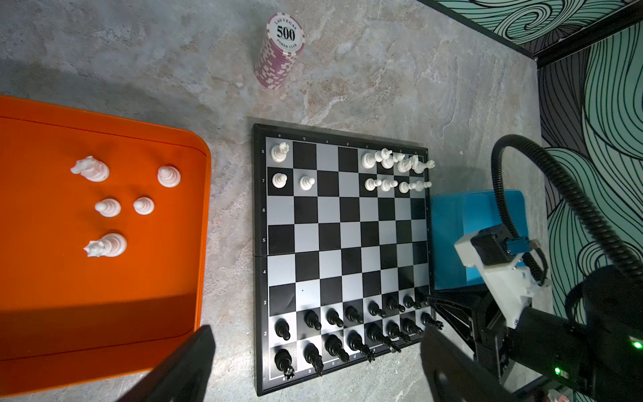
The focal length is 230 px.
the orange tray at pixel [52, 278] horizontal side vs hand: left
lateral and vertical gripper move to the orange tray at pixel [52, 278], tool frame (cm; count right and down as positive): -22.5, 5.0
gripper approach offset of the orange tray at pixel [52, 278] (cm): 8.9
